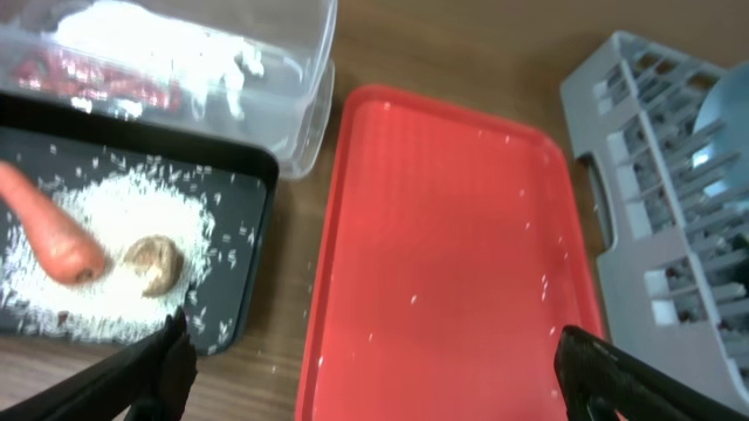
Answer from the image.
To line up with the red tray at [453, 287], the gripper must shift right.
Aligning the TCP with the black tray at [40, 124] requires a shift to the left.
Ignoring sideways offset, the red tray at [453, 287] is ahead of the fingertips along the gripper's axis by 23.8 centimetres.
